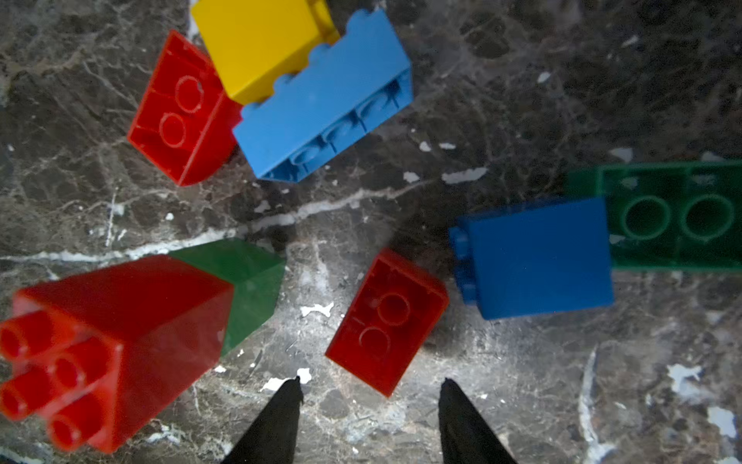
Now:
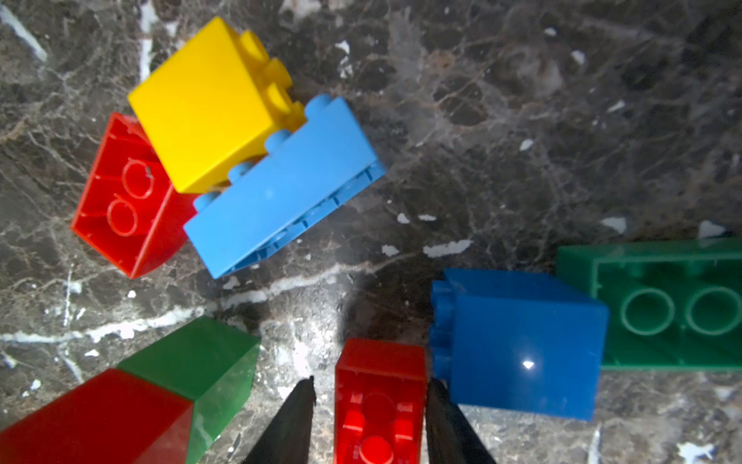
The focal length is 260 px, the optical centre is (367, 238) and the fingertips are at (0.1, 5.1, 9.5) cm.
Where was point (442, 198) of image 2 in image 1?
[462, 127]
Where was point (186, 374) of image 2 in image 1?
[226, 266]
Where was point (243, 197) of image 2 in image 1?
[286, 101]
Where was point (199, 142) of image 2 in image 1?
[251, 51]
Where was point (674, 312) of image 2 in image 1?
[670, 217]
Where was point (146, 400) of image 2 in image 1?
[193, 278]
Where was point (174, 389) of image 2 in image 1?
[216, 274]
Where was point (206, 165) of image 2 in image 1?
[256, 72]
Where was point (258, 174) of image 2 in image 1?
[301, 80]
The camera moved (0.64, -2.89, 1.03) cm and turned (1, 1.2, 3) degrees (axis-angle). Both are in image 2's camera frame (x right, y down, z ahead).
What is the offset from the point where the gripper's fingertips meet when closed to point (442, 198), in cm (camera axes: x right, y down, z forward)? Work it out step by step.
Match in image 1: (462, 127)
Lens distortion: small, but non-square pixels can throw off triangulation
Estimated depth ≈ 10.0 cm
Right of the camera = (x - centre x) * depth / focal length = (442 - 367) * 10.0 / 260 = 2.9 cm
Down from the camera = (y - centre y) * depth / focal length = (198 - 238) * 10.0 / 260 = -1.5 cm
Offset = (right, down, depth) - fingertips = (2.9, -1.5, 10.0) - (0.1, 5.1, 9.5) = (2.8, -6.6, 0.5) cm
Between the fingers? no
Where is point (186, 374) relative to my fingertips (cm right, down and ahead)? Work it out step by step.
Match in image 1: (226, 266)
Lens distortion: small
With the camera's turn undone = (226, 266) rotated by (-1, -1.2, -3) degrees = (220, 279)
Parallax in y = 279 - 374 = -95 px
Pixels from centre = 279 - 238 = 41 px
Depth = (focal length * move down - pixels from centre * move ahead) / parallax = (260 * (-2.89) - 41 * 1.03) / (-95) = (-751.4 - 42.23) / (-95) = -793.63 / (-95) = 8.4 cm
Right of the camera ≈ -5.8 cm
Down from the camera ≈ 4.1 cm
Offset = (right, down, depth) - fingertips = (-5.8, 4.1, 8.4) - (0.1, 5.1, 9.5) = (-5.9, -1.0, -1.1) cm
Between the fingers? no
